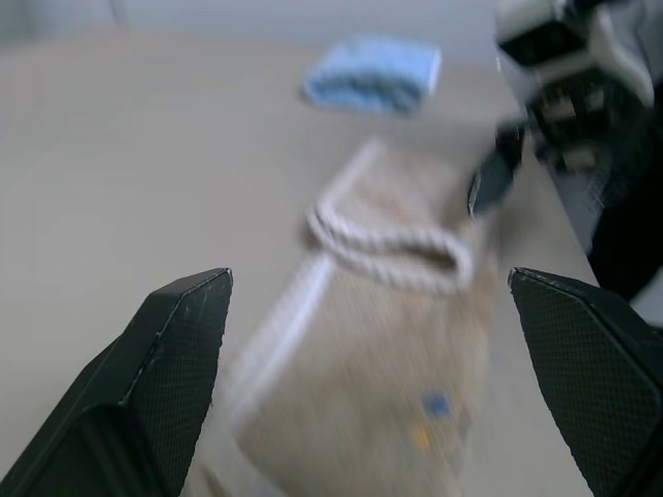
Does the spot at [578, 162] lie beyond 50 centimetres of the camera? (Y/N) N
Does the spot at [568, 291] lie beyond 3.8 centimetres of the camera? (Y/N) Y
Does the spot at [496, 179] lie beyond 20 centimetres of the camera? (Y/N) Y
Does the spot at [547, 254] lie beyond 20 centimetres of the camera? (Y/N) Y
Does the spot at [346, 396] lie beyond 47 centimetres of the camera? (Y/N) N
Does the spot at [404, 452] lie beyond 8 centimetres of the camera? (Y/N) Y
